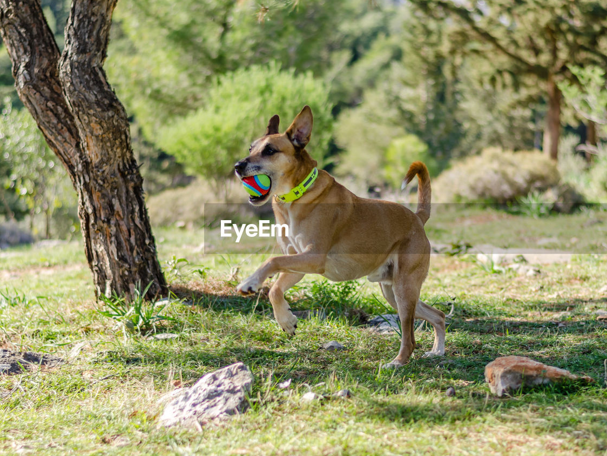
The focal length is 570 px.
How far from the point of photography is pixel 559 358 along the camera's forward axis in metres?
3.99

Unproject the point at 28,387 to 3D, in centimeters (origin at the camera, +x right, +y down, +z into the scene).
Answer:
(-185, 107, 387)

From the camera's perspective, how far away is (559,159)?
23.2 m

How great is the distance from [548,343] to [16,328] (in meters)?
4.50

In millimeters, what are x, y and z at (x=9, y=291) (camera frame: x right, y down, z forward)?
(-3431, 739, 6737)

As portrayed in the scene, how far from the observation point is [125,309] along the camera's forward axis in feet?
16.9

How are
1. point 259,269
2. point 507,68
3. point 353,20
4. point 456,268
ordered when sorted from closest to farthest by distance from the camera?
point 259,269 < point 456,268 < point 507,68 < point 353,20

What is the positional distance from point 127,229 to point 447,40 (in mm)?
20840

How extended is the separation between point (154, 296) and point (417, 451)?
3.36 meters

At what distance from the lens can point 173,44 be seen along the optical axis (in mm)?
24030

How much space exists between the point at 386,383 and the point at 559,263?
522 centimetres

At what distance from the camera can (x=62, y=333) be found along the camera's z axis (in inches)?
196

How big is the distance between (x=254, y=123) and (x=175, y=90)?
33.9 ft

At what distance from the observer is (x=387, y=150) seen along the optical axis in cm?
3718

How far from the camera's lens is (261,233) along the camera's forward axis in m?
9.55

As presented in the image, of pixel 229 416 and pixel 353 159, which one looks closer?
pixel 229 416

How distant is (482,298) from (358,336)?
6.49 ft

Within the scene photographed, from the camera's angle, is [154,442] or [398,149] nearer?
[154,442]

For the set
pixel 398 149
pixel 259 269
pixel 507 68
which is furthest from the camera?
pixel 398 149

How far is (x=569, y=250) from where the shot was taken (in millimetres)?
8727

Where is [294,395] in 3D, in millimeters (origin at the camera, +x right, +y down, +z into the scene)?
(-52, 974, 3340)

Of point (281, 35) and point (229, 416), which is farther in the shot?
point (281, 35)

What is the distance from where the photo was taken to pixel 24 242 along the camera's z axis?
43.7 ft
